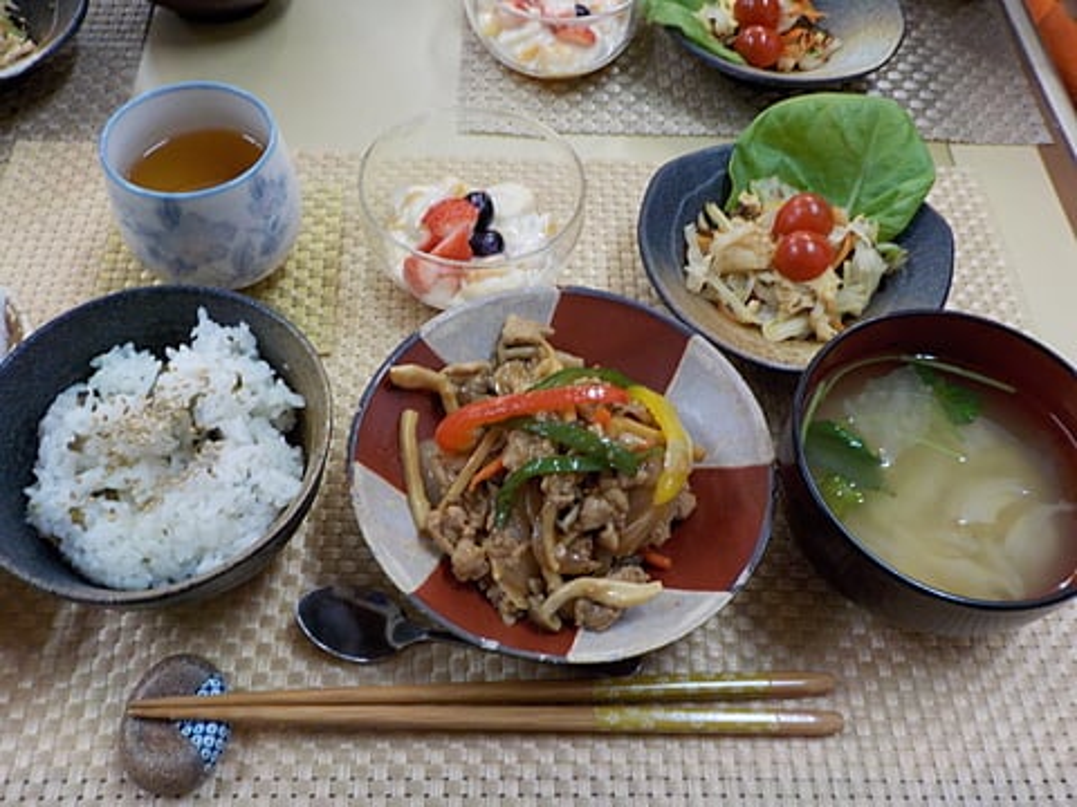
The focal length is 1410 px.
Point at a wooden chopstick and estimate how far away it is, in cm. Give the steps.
Position in the image: (530, 718)
Endpoints: (167, 711), (840, 725)
Span in the image = sqrt((840 - 167)^2 + (725 - 711)^2) = 673 px
Actual span ≈ 22.2 cm
Depth = focal length * actual span / span in the image = 1410 * 22.2 / 673 = 46.5 cm
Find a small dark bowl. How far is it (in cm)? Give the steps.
Position in the image: (748, 339)
Endpoints: (638, 234), (947, 294)
Span in the image = sqrt((947 - 638)^2 + (294 - 234)^2) = 315 px
Actual span ≈ 12.9 cm
Depth = focal length * actual span / span in the image = 1410 * 12.9 / 315 = 57.7 cm
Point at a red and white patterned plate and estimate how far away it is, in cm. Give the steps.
Position in the image: (649, 364)
Endpoints: (348, 453), (770, 480)
Span in the image = sqrt((770 - 348)^2 + (480 - 453)^2) = 423 px
Actual span ≈ 14.8 cm
Depth = focal length * actual span / span in the image = 1410 * 14.8 / 423 = 49.3 cm
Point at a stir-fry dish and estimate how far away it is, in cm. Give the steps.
Position in the image: (546, 480)
Endpoints: (420, 366), (654, 595)
Span in the image = sqrt((654 - 420)^2 + (595 - 366)^2) = 327 px
Actual span ≈ 11.2 cm
Depth = focal length * actual span / span in the image = 1410 * 11.2 / 327 = 48.3 cm
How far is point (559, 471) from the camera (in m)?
0.476
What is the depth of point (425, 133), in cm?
62.4
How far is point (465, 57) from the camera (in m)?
0.692
